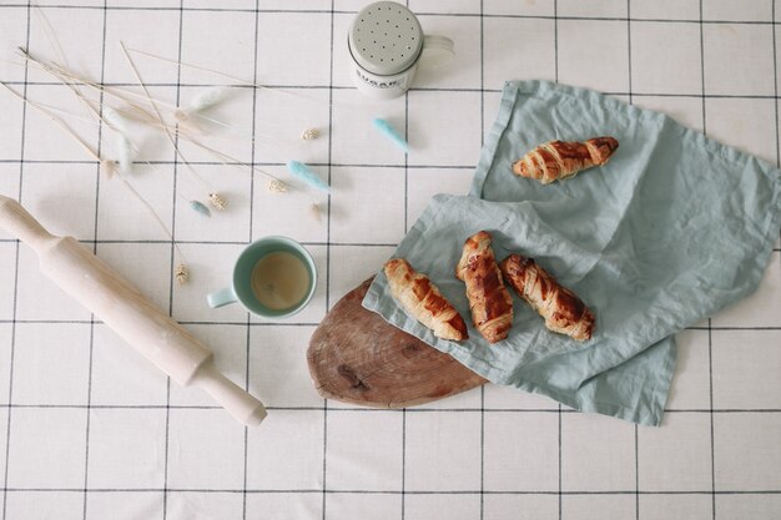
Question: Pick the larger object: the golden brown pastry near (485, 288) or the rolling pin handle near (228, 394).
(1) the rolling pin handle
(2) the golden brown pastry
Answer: 2

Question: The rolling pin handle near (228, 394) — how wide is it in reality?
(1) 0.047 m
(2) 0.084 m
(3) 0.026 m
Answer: 3

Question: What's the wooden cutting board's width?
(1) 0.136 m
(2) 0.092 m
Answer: 1

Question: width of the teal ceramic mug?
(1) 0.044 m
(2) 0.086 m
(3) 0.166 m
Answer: 2

